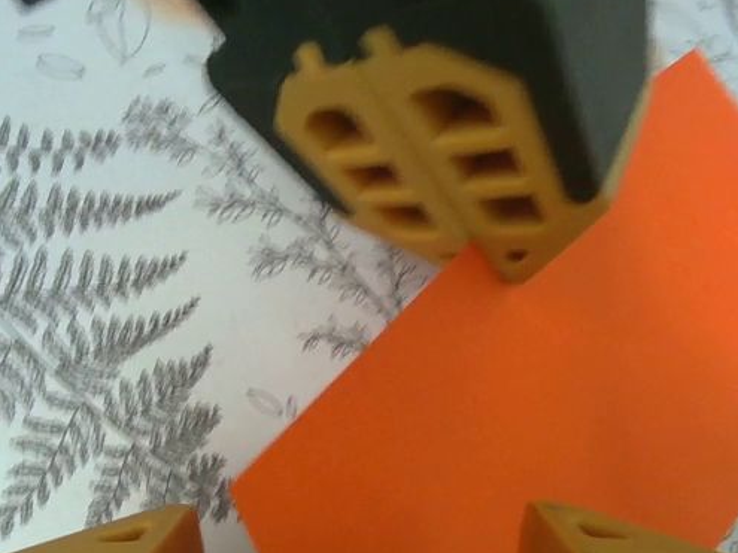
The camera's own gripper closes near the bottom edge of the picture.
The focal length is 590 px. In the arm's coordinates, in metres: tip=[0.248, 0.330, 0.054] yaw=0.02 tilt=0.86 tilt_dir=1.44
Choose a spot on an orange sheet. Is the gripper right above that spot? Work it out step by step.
Orange sheet: pixel (371, 552)
Spot straight below the gripper: (343, 538)
Gap right in the image ≈ 0.006 m
Gap up in the image ≈ -0.003 m
Image right, in the arm's axes = (cos(yaw), sin(yaw)) = (cos(0.02), sin(0.02)) = (1.000, 0.020)
Image up, in the arm's axes = (-sin(yaw), cos(yaw)) = (-0.020, 1.000)
Move = gap right × image right + gap up × image up = 0.006 × (1.000, 0.020) + (-0.003) × (-0.020, 1.000) = (0.006, -0.003) m
New position = tip + move = (0.248, 0.330) + (0.006, -0.003) = (0.254, 0.327) m
Length of the move = √(0.006² + (-0.003)²) = 0.007 m
Lined up (within 0.02 m)? 0.007 < 0.02, so yes
